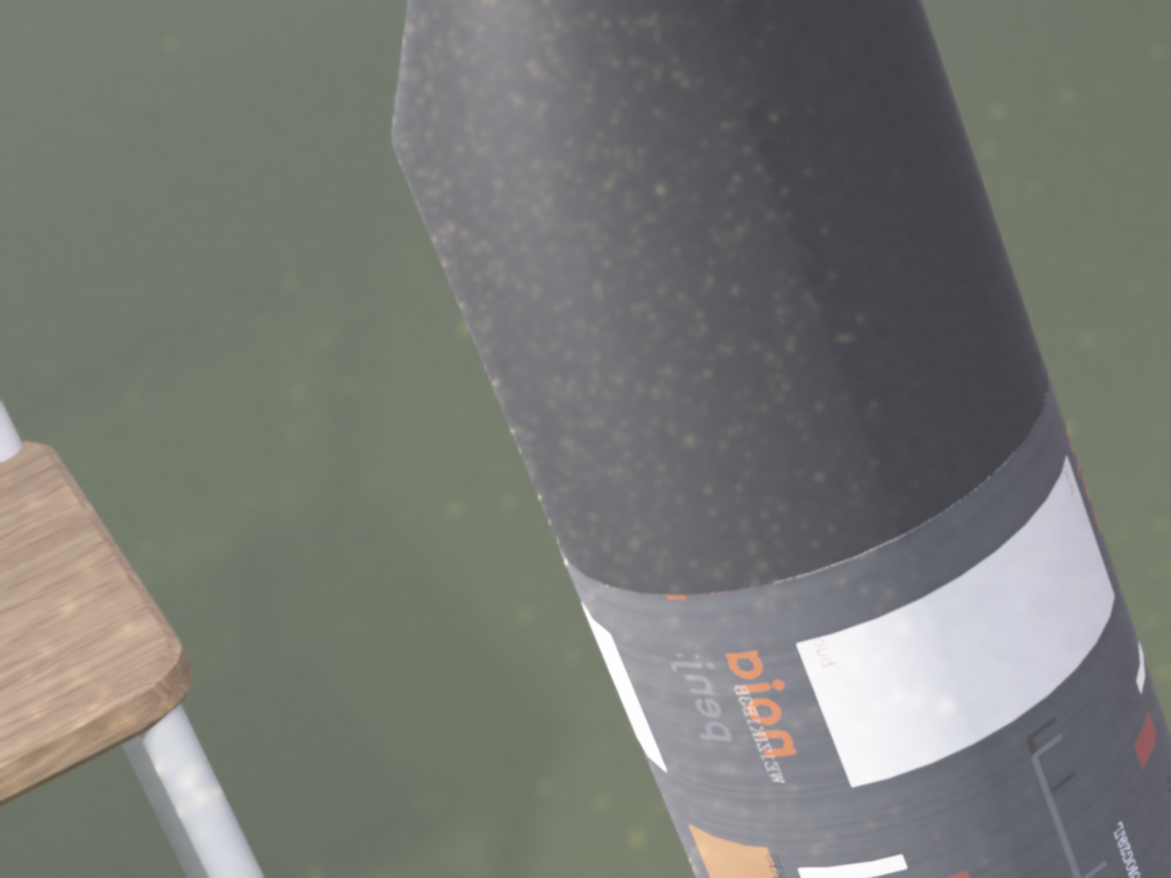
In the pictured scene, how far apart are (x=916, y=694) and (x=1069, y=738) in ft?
0.105

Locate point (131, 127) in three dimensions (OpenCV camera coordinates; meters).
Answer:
(-0.544, -0.373, 4.286)

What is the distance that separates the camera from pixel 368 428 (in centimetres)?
328.9

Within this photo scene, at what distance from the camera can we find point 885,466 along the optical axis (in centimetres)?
56.5

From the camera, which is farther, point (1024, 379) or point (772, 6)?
point (1024, 379)

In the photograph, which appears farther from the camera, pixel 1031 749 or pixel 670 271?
pixel 1031 749

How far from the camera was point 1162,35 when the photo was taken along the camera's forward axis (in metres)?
3.431

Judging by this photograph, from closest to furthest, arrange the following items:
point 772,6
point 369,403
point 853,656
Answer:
point 772,6, point 853,656, point 369,403

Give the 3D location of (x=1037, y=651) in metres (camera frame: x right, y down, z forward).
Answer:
(0.074, 0.035, 0.589)

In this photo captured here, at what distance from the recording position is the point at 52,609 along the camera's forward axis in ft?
6.818

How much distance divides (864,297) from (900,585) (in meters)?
0.050

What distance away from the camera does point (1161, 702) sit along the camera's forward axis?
2438 millimetres

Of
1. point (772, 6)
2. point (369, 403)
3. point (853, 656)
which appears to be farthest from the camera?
point (369, 403)

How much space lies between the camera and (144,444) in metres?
3.440

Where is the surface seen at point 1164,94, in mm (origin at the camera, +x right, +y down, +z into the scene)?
(536, -319, 3311)

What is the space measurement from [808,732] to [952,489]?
47 millimetres

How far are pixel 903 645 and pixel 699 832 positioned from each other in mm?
61

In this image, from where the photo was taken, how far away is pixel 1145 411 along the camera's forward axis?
2801 millimetres

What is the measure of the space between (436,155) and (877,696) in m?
0.113

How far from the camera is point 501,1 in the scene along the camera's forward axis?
54.4cm

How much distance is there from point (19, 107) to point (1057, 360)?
195.9cm

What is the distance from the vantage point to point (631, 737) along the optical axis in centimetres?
264.6
